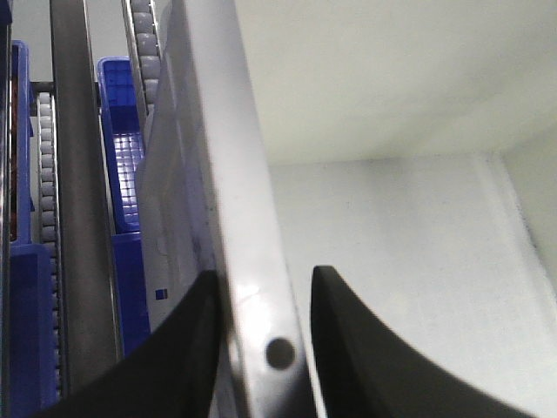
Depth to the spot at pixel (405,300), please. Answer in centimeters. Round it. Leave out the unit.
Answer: 35
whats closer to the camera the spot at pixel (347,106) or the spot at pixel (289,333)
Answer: spot at pixel (289,333)
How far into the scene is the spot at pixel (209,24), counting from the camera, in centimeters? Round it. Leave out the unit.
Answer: 13
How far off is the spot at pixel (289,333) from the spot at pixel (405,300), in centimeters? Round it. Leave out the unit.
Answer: 28
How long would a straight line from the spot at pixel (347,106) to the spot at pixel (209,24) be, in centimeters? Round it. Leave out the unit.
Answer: 17
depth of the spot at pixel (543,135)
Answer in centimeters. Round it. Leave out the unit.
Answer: 42
